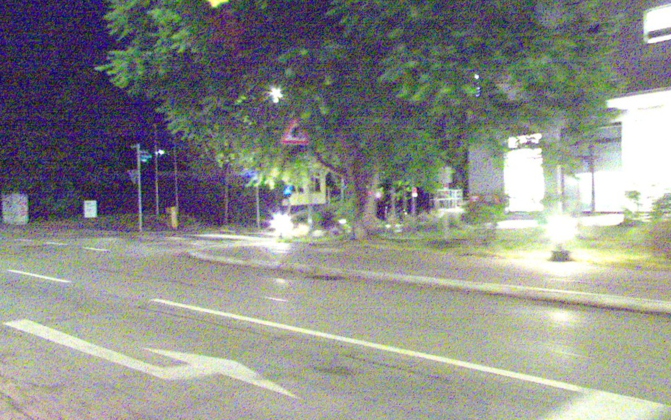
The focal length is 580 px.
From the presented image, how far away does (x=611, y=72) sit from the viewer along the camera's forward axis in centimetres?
1039

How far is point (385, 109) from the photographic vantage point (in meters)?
12.3

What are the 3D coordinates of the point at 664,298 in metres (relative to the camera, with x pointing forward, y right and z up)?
(6.89, 4.13, -1.08)

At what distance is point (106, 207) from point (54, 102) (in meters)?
12.3

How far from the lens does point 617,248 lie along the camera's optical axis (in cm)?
1169

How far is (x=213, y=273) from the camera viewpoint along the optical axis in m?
11.9

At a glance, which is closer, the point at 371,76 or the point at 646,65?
the point at 371,76

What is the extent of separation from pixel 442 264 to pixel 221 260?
206 inches

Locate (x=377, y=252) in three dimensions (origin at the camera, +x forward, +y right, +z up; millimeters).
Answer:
(12775, 941, -897)

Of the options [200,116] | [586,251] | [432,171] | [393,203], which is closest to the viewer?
[586,251]

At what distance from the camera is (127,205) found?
48520mm

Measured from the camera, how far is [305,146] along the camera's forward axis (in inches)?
590

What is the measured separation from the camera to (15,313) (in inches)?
326

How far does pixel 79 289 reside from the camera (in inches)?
396

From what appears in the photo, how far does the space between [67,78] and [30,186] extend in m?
7.21

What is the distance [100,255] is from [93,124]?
2128 centimetres

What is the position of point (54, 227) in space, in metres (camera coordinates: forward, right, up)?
(33.20, -14.64, -0.85)

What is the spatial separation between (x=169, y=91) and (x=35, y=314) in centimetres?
707

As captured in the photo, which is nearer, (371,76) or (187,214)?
(371,76)

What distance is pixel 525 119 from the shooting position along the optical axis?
13570 mm

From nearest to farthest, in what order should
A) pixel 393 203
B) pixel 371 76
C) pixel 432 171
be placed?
pixel 371 76, pixel 432 171, pixel 393 203

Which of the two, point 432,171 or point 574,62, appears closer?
point 574,62

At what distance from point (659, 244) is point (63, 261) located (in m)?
13.4
